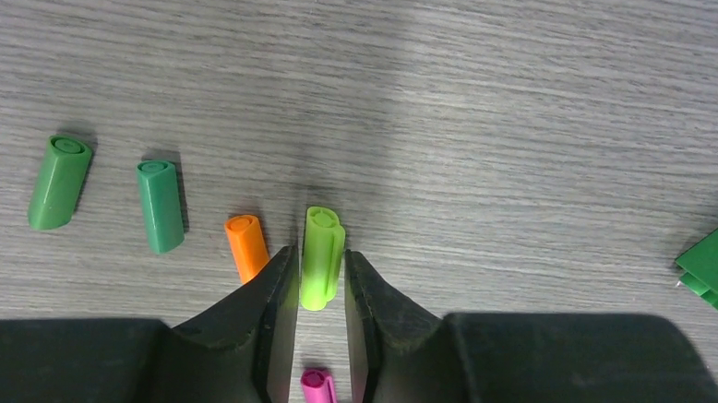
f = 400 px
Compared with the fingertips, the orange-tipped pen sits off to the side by 2.6 centimetres to the left.
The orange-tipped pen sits 13.7 centimetres from the camera.
